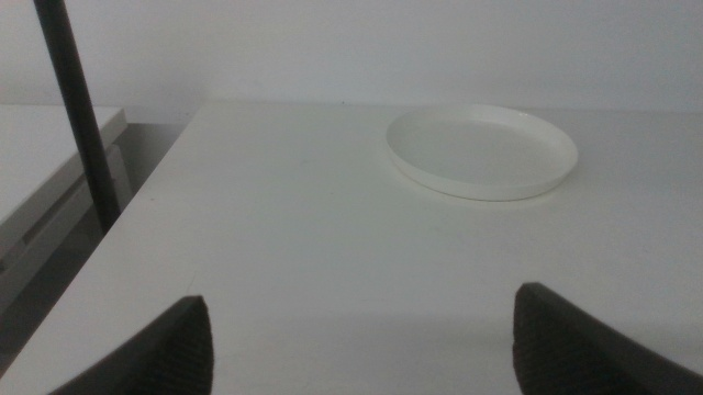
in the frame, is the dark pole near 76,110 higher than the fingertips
Yep.
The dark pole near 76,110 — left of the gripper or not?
Yep.
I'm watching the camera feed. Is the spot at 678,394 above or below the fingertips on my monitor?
Below.
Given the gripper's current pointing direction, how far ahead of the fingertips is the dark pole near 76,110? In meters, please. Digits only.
0.286
